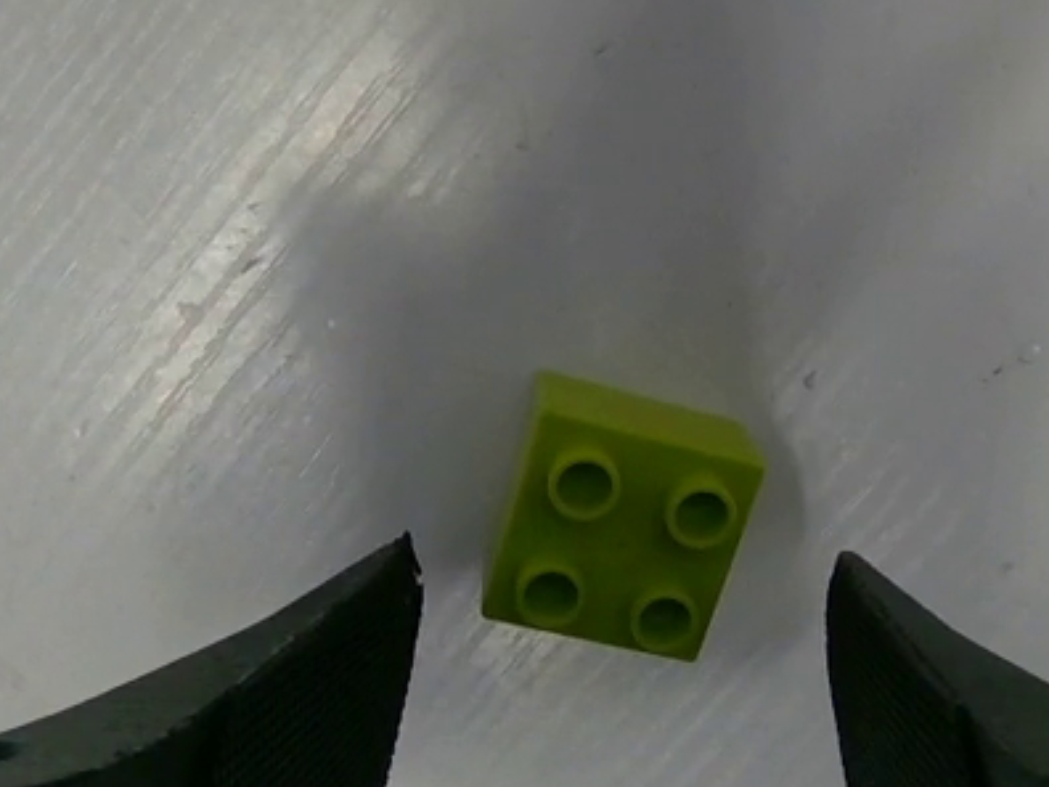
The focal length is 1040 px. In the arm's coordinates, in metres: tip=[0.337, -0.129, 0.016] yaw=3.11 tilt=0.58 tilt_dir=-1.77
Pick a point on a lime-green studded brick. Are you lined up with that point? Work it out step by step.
Lime-green studded brick: at (637, 491)
Where the gripper would land: (617, 569)
Offset right in the picture ≈ 0.002 m
Offset up in the picture ≈ 0.015 m
Picture right, in the arm's axes = (cos(yaw), sin(yaw)) = (cos(3.11), sin(3.11)) = (-1.000, 0.032)
Picture up, in the arm's axes = (-sin(yaw), cos(yaw)) = (-0.032, -1.000)
Move = offset right × picture right + offset up × picture up = 0.002 × (-1.000, 0.032) + 0.015 × (-0.032, -1.000) = (-0.002, -0.015) m
Target = tip + move = (0.337, -0.129) + (-0.002, -0.015) = (0.335, -0.144) m
Length of the move = √((-0.002)² + (-0.015)²) = 0.015 m
Lined up (within 0.02 m)? 0.015 < 0.02, so yes
